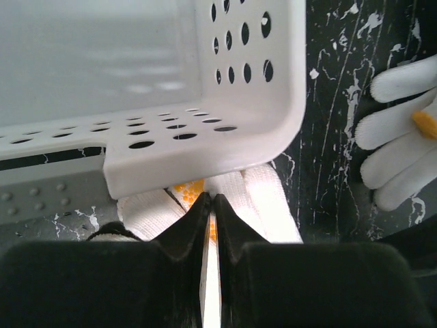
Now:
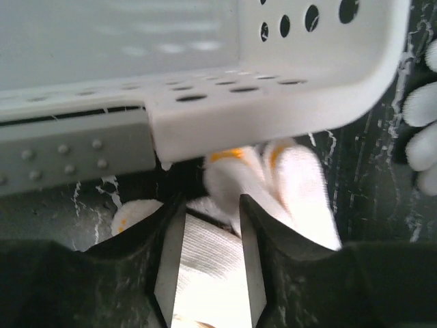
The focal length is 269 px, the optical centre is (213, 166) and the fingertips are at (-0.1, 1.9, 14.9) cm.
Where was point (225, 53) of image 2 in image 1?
[189, 91]
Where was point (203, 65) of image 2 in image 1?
[171, 101]
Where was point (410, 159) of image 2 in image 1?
[364, 179]
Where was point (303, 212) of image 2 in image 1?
[269, 223]
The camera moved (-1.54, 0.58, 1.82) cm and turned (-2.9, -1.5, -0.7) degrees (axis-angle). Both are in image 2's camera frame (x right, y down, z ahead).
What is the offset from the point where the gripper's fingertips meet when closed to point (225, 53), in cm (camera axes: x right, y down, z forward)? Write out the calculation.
In image 1: (189, 91)
Lens distortion: small
Corrected for the turn = (189, 91) rotated by (2.9, 1.5, 0.7) degrees = (197, 76)
Parallax in x = 197 - 225 = -28 px
Pixels from centre = 197 - 213 = -16 px
Depth = (focal length * move right - pixels from centre * move ahead) / parallax = (269 * (-1.54) - (-16) * 1.82) / (-28) = (-414.26 - (-29.12)) / (-28) = -385.14 / (-28) = 13.8 cm
Right of the camera = (x - centre x) * depth / focal length = (225 - 213) * 13.8 / 269 = 0.6 cm
Down from the camera = (y - centre y) * depth / focal length = (53 - 166) * 13.8 / 269 = -5.8 cm
Offset = (right, down, depth) - fingertips = (0.6, -5.8, 13.8) - (-0.1, 1.9, 14.9) = (0.7, -7.7, -1.1) cm
Between the fingers? no
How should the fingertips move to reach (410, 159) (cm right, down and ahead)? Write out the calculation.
In image 1: (364, 179)
Lens distortion: small
Corrected for the turn = (364, 179) rotated by (2.9, 1.5, 0.7) degrees = (373, 167)
Parallax in x = 373 - 410 = -37 px
Pixels from centre = 373 - 213 = 160 px
Depth = (focal length * move right - pixels from centre * move ahead) / parallax = (269 * (-1.54) - 160 * 1.82) / (-37) = (-414.26 - 291.2) / (-37) = -705.46 / (-37) = 19.1 cm
Right of the camera ~ 14.3 cm
Down from the camera ~ -0.5 cm
Offset = (right, down, depth) - fingertips = (14.3, -0.5, 19.1) - (-0.1, 1.9, 14.9) = (14.4, -2.4, 4.2) cm
Between the fingers? no
